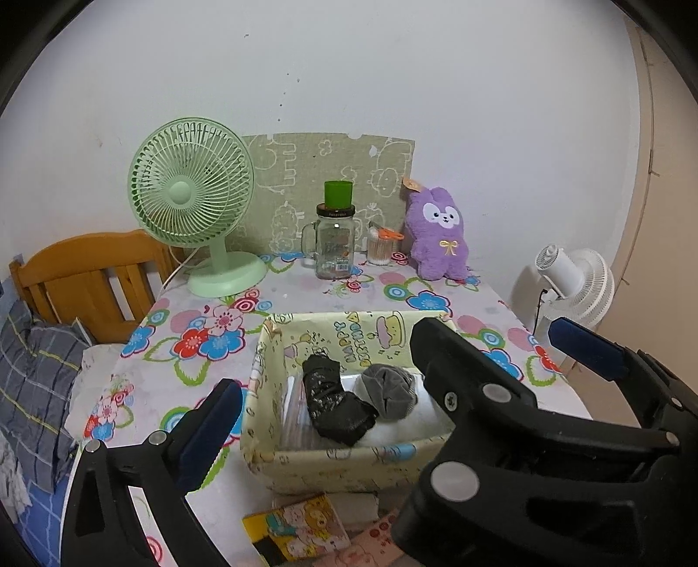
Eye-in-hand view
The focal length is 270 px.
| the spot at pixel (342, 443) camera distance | 22 centimeters |
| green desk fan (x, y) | (191, 200) |
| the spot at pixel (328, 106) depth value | 46 centimeters |
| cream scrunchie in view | no |
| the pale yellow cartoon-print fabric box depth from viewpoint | 14 centimeters |
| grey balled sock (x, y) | (390, 393) |
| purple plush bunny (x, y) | (438, 235) |
